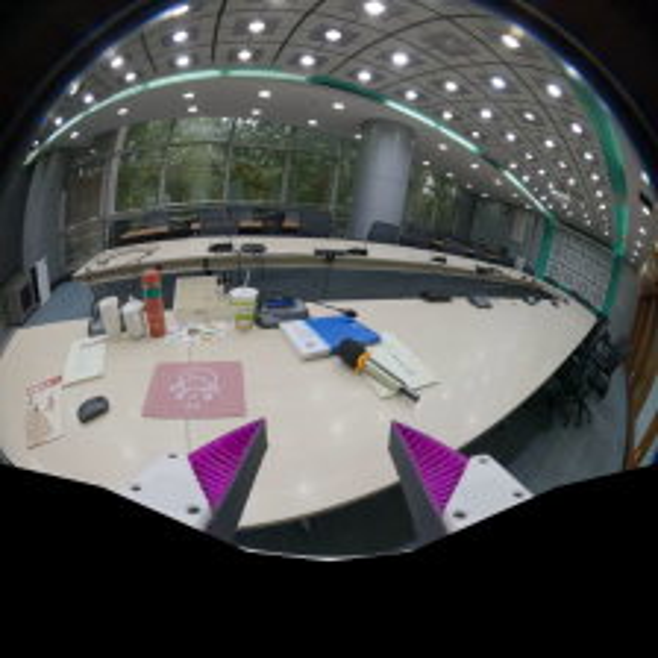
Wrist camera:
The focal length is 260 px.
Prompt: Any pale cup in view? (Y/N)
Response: Y.

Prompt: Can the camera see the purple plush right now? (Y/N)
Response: N.

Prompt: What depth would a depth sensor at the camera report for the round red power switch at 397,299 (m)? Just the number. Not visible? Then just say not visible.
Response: not visible

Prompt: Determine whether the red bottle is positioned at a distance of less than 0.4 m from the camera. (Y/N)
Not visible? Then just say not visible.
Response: N.

